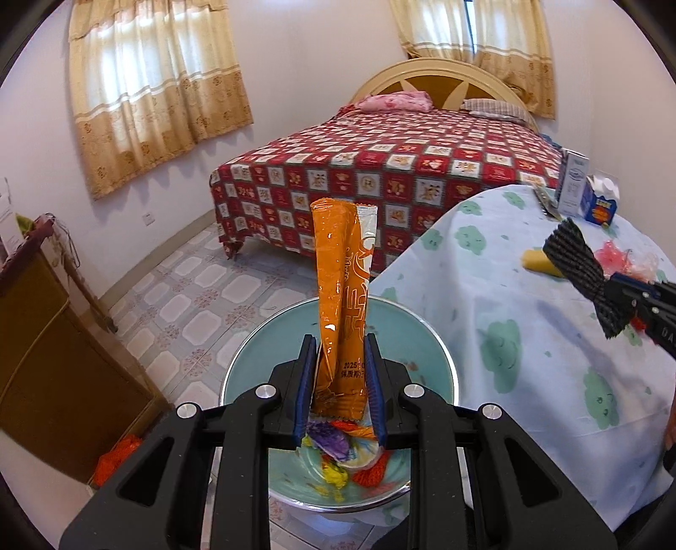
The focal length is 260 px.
Ranking the surface at 422,221 and the surface at 303,298 by distance from the camera, which comes out farther?
=> The surface at 303,298.
Ranking the surface at 334,460 and the surface at 208,349 by distance from the camera, which comes out farther?
=> The surface at 208,349.
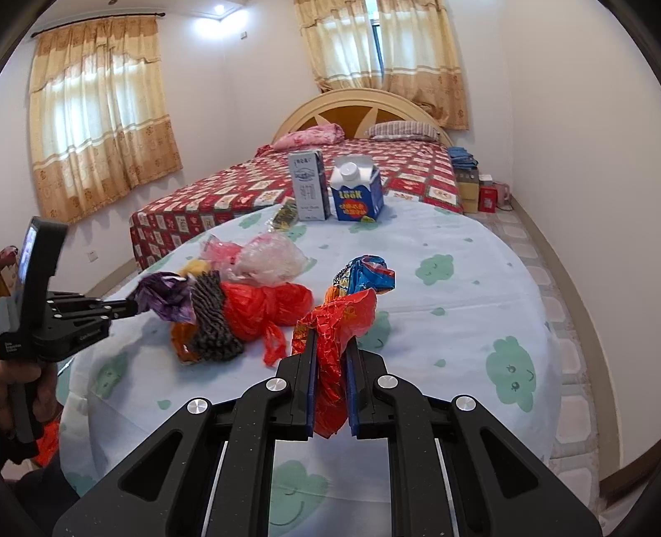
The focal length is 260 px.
Ranking the surface at 470,122 and the surface at 309,378 by distance from the camera, which comes out farther?
=> The surface at 470,122.
Ranking the surface at 277,395 and the surface at 476,157 by distance from the camera, which comes out farther?
=> The surface at 476,157.
